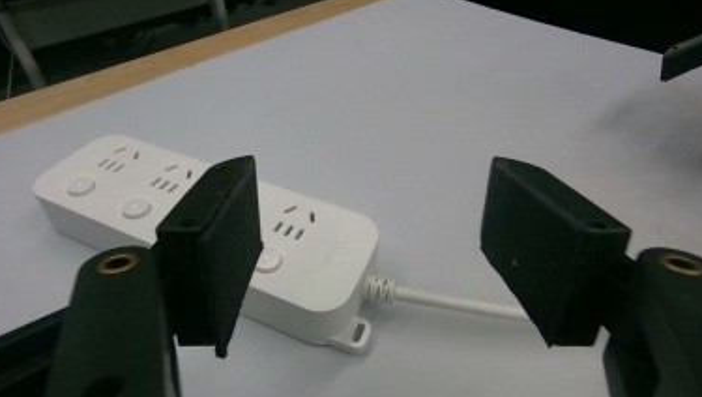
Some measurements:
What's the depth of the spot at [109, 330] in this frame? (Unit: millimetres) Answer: 56 millimeters.
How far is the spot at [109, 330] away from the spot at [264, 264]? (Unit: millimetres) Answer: 141 millimeters.
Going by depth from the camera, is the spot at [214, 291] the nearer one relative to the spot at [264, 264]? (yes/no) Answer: Yes.
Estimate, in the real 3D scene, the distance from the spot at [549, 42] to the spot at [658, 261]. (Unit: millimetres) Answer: 509 millimeters.
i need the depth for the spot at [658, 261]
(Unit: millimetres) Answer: 71 millimeters.
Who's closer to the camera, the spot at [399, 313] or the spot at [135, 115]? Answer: The spot at [399, 313].
